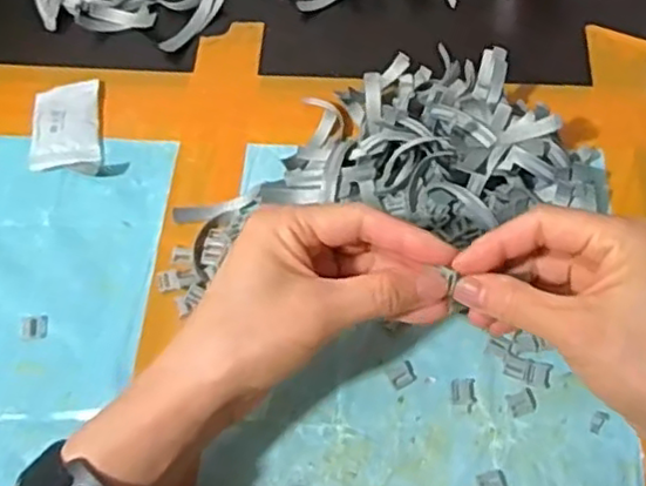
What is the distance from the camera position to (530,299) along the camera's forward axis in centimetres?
31.4

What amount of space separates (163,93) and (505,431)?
0.304 metres

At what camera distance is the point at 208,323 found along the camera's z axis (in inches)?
12.59

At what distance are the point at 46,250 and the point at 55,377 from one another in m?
0.079

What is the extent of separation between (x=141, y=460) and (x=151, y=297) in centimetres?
12.5

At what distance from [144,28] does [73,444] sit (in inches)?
11.86

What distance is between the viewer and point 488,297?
32.5cm

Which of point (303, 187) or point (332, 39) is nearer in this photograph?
point (303, 187)

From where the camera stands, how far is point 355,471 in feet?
1.230

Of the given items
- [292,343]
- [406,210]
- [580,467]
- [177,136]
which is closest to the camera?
[292,343]

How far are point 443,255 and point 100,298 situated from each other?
20.5 cm

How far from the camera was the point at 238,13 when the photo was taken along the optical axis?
0.521 meters

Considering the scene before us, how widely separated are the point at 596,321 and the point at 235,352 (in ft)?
0.489

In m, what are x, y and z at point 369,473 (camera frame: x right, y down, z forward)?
(0.026, 0.113, 0.373)

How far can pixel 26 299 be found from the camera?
441 mm

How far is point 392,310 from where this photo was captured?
325 millimetres

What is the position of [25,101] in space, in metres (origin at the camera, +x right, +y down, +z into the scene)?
(-0.191, -0.094, 0.513)

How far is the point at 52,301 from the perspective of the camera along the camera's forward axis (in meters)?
0.438

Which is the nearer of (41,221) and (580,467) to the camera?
(580,467)

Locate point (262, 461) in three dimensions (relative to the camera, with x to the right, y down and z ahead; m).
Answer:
(-0.027, 0.108, 0.383)

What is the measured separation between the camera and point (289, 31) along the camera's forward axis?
0.518m

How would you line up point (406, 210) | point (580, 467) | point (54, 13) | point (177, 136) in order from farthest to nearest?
point (54, 13) > point (177, 136) > point (406, 210) > point (580, 467)

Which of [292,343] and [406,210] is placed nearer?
[292,343]
